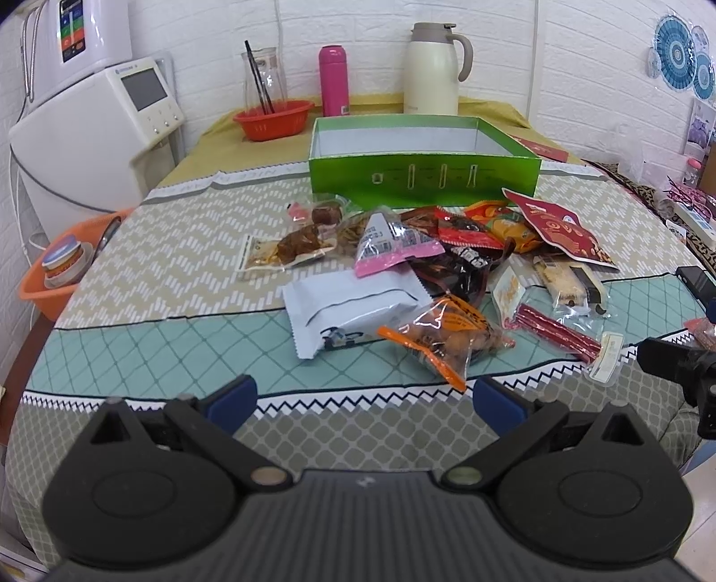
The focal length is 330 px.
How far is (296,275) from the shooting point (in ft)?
0.959

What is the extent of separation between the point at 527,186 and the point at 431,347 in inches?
11.24

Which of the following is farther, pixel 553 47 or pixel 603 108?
pixel 603 108

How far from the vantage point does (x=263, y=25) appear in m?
0.565

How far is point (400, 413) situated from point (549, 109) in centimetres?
97.9

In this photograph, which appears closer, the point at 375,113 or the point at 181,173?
the point at 181,173

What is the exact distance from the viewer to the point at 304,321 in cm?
23.0

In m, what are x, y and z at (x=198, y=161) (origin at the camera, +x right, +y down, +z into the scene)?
(-0.346, -0.276, 0.573)

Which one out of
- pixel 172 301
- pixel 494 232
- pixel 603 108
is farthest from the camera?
pixel 603 108

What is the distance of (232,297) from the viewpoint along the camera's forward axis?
0.903 feet

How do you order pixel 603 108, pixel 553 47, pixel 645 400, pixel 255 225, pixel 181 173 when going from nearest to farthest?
pixel 645 400
pixel 255 225
pixel 181 173
pixel 553 47
pixel 603 108

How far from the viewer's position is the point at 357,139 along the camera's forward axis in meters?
0.503

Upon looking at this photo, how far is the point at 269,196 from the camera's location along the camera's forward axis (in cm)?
41.8

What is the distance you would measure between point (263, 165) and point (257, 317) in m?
0.355

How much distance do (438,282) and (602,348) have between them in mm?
146

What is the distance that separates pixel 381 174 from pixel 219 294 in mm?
207

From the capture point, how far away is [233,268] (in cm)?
30.4

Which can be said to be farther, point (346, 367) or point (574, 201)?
point (574, 201)

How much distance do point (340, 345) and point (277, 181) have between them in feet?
1.057

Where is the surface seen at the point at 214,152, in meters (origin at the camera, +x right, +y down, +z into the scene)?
(-0.328, -0.308, 0.604)

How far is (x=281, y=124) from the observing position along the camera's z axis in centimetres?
60.3

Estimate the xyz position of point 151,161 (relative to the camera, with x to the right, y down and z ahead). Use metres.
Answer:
(-0.504, -0.314, 0.604)

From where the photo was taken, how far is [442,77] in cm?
60.5
